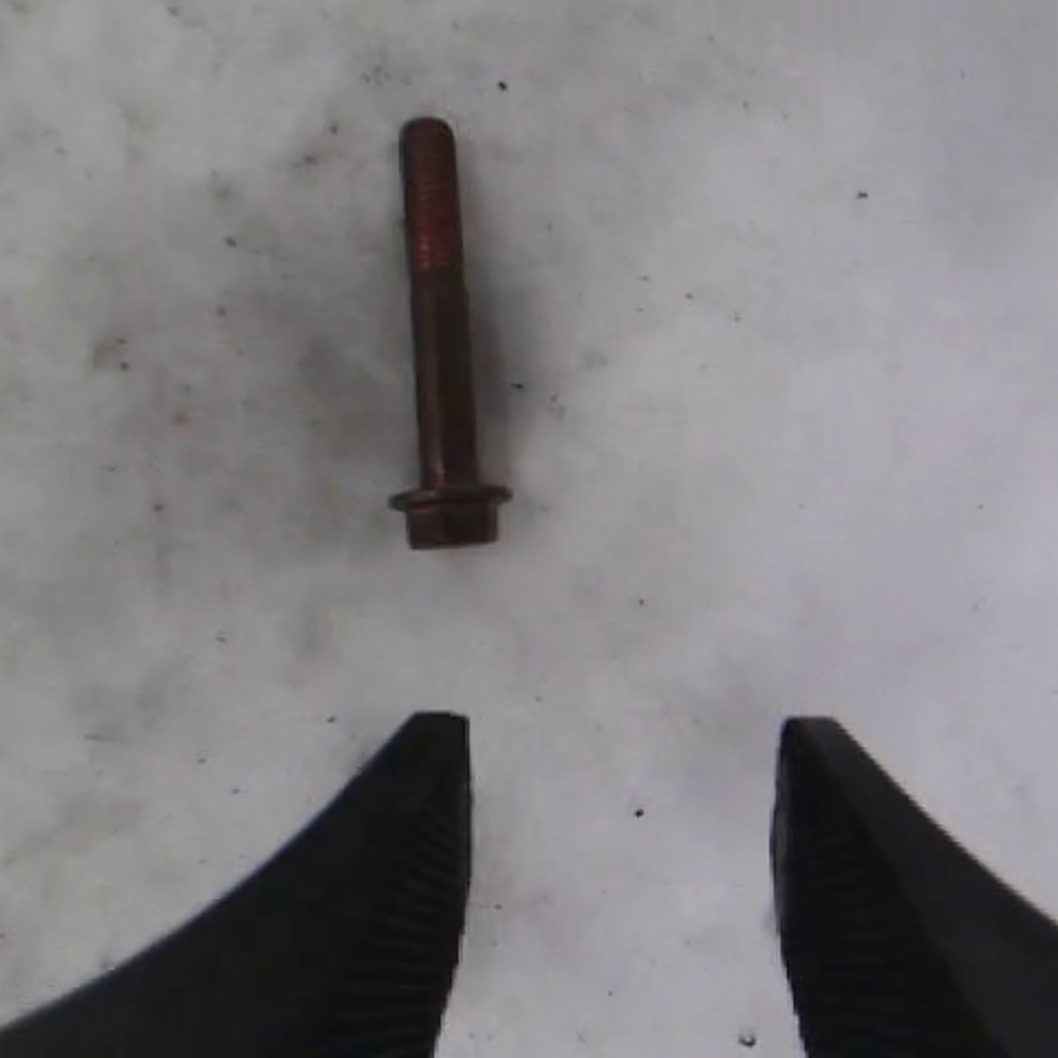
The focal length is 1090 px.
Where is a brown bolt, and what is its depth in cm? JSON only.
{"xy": [444, 331], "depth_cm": 18.2}
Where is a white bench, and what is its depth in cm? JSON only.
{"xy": [1006, 331], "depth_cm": 20.8}
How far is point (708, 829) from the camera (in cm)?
19.5
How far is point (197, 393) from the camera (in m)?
0.184
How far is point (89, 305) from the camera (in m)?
0.182
